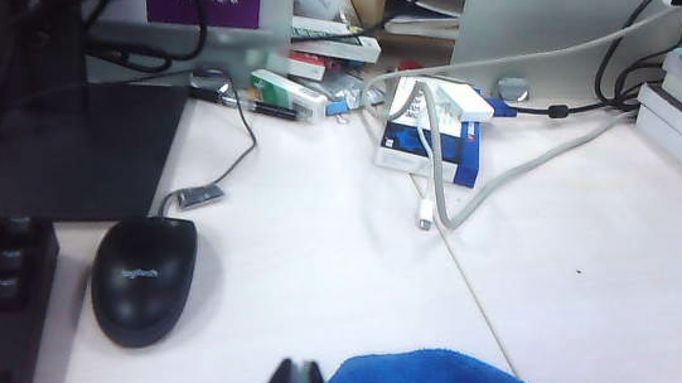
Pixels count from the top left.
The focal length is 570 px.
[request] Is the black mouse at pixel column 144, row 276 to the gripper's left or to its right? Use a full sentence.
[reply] For alignment with the black mouse at pixel column 144, row 276, the direction of travel is left.
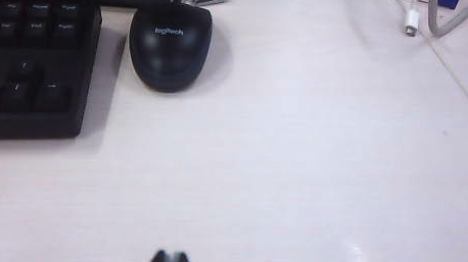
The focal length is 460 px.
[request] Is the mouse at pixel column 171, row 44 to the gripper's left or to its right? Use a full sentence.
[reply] For alignment with the mouse at pixel column 171, row 44, the direction of travel is left.
